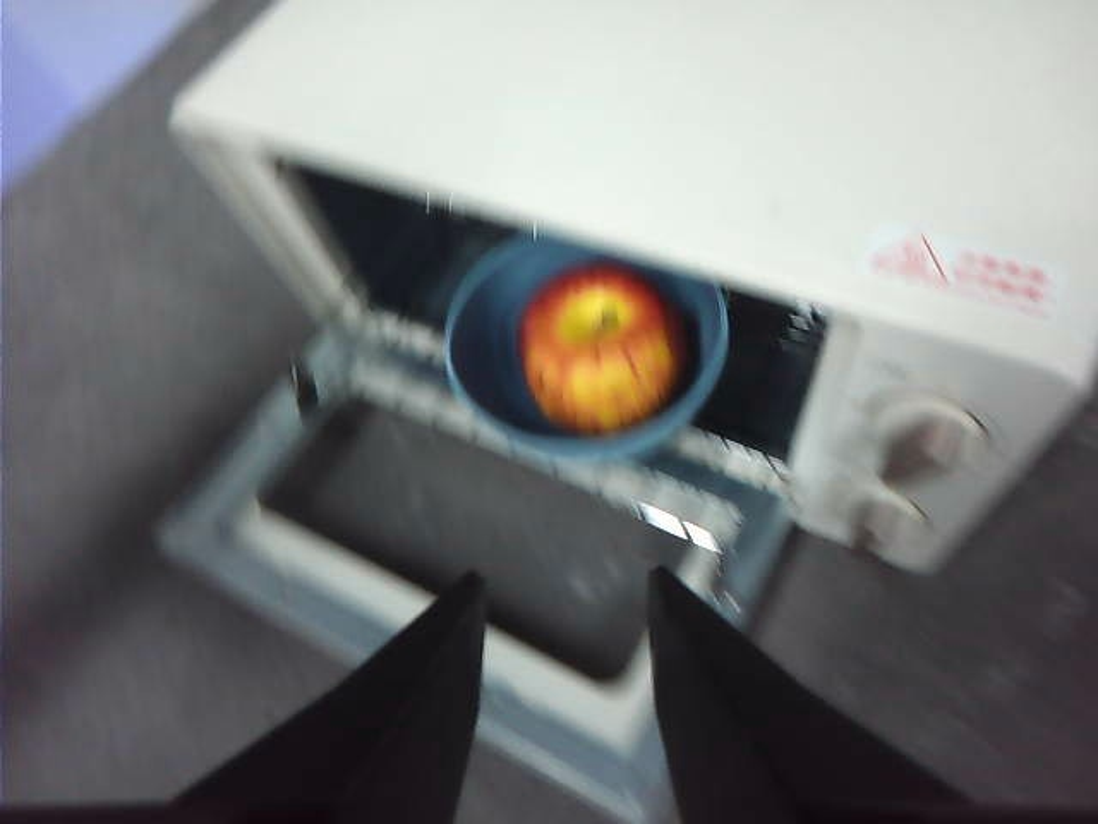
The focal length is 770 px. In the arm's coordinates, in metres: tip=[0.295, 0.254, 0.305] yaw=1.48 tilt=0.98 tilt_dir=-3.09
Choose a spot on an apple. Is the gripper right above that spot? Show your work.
Apple: at (601, 335)
Going straight down, the gripper lands at: (682, 814)
Error right in the picture ~ -0.010 m
Error up in the picture ~ 0.155 m
Picture right, in the arm's axes = (cos(yaw), sin(yaw)) = (cos(1.48), sin(1.48)) = (0.091, 0.996)
Picture up, in the arm's axes = (-sin(yaw), cos(yaw)) = (-0.996, 0.091)
Move = error right * picture right + error up * picture up = -0.010 * (0.091, 0.996) + 0.155 * (-0.996, 0.091) = (-0.155, 0.004) m
Target = tip + move = (0.295, 0.254) + (-0.155, 0.004) = (0.140, 0.258) m
Distance to move = sqrt((-0.155)**2 + 0.004**2) = 0.155 m
Lined up (within 0.02 m)? 0.155 >= 0.02, so no
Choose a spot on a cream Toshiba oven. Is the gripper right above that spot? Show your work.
Cream Toshiba oven: at (875, 170)
Going straight down, the gripper lands at: (682, 814)
Error right in the picture ~ 0.088 m
Error up in the picture ~ 0.159 m
Picture right, in the arm's axes = (cos(yaw), sin(yaw)) = (cos(1.48), sin(1.48)) = (0.091, 0.996)
Picture up, in the arm's axes = (-sin(yaw), cos(yaw)) = (-0.996, 0.091)
Move = error right * picture right + error up * picture up = 0.088 * (0.091, 0.996) + 0.159 * (-0.996, 0.091) = (-0.150, 0.102) m
Target = tip + move = (0.295, 0.254) + (-0.150, 0.102) = (0.145, 0.356) m
Distance to move = sqrt((-0.150)**2 + 0.102**2) = 0.181 m
Lined up (within 0.02 m)? 0.181 >= 0.02, so no
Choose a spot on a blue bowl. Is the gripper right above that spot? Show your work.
Blue bowl: at (493, 296)
Going straight down, the gripper lands at: (682, 814)
Error right in the picture ~ -0.058 m
Error up in the picture ~ 0.188 m
Picture right, in the arm's axes = (cos(yaw), sin(yaw)) = (cos(1.48), sin(1.48)) = (0.091, 0.996)
Picture up, in the arm's axes = (-sin(yaw), cos(yaw)) = (-0.996, 0.091)
Move = error right * picture right + error up * picture up = -0.058 * (0.091, 0.996) + 0.188 * (-0.996, 0.091) = (-0.193, -0.041) m
Target = tip + move = (0.295, 0.254) + (-0.193, -0.041) = (0.102, 0.213) m
Distance to move = sqrt((-0.193)**2 + (-0.041)**2) = 0.197 m
Lined up (within 0.02 m)? 0.197 >= 0.02, so no
